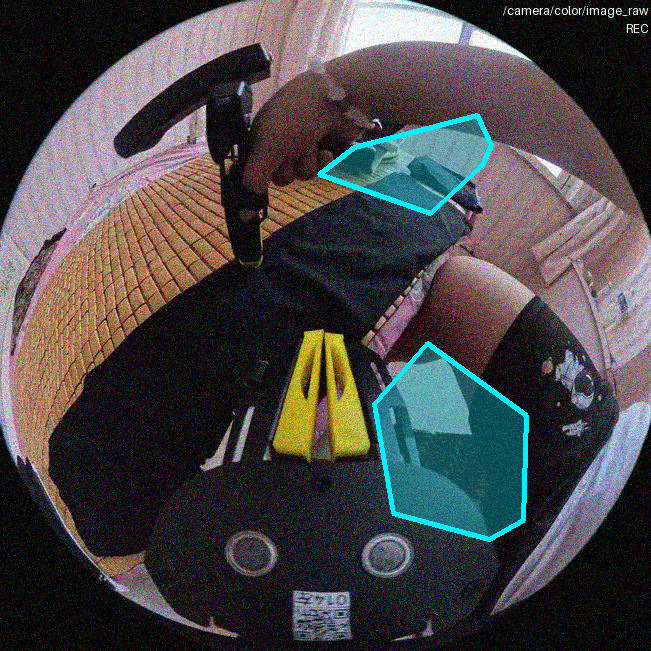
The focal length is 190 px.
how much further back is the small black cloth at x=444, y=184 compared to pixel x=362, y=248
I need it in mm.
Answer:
159 millimeters.
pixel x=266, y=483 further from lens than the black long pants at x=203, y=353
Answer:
No.
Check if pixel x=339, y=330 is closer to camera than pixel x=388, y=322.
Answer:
Yes.
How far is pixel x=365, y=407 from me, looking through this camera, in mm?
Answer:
75 millimeters.
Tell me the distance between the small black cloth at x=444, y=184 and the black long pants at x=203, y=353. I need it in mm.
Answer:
683 millimeters.
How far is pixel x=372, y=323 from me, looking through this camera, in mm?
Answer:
193 millimeters.
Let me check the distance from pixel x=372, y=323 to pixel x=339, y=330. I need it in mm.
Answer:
38 millimeters.
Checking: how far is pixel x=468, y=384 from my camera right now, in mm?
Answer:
193 millimeters.
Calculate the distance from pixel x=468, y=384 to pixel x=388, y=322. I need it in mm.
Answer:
131 millimeters.
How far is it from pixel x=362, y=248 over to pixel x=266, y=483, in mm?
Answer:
251 millimeters.
